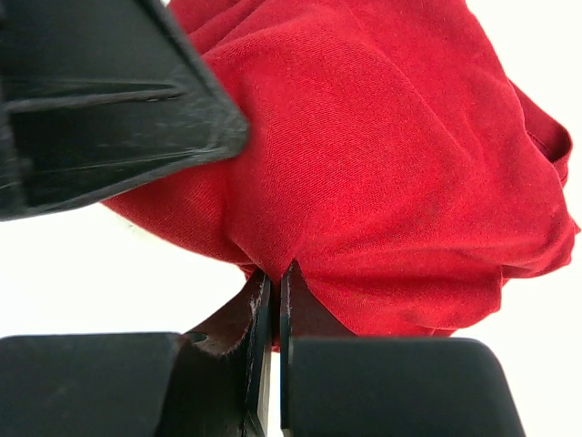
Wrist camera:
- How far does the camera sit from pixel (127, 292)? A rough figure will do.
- approximately 7in
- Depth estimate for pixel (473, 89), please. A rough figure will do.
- approximately 7in
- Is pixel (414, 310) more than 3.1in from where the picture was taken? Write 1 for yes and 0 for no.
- 1
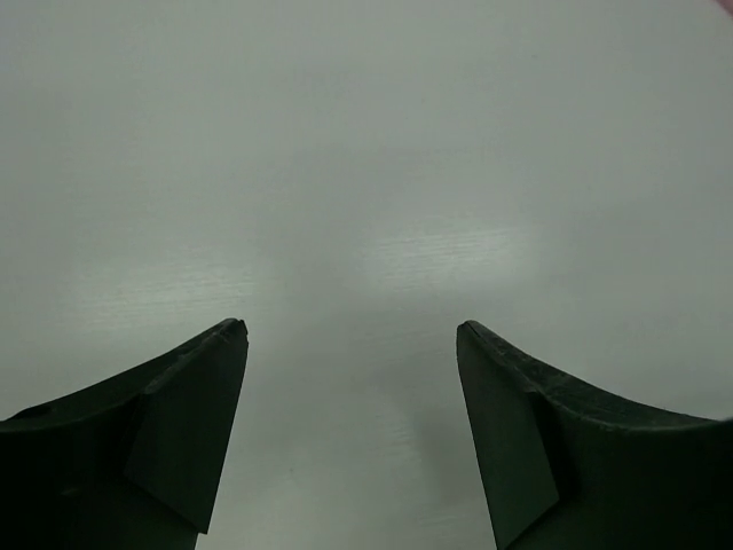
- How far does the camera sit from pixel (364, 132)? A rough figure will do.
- approximately 12in
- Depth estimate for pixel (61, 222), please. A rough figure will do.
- approximately 11in
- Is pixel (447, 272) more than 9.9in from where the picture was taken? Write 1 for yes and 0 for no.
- 1
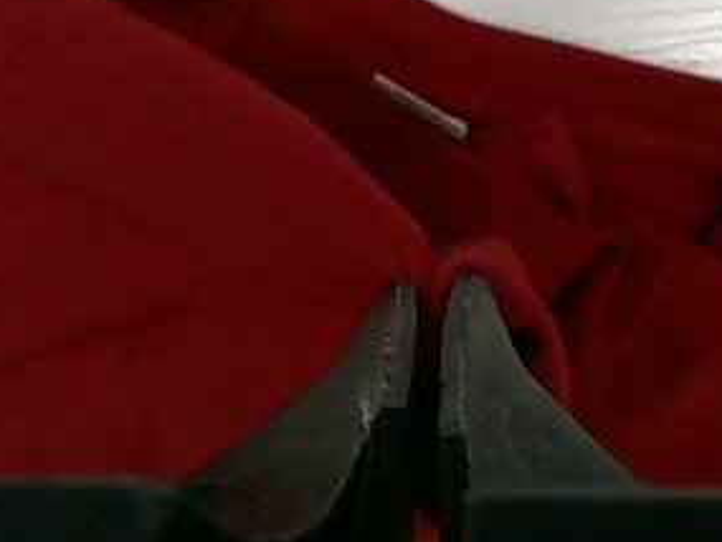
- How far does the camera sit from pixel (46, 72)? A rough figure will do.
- approximately 9in
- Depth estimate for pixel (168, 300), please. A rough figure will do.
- approximately 10in
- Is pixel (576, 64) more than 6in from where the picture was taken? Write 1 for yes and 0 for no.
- 1
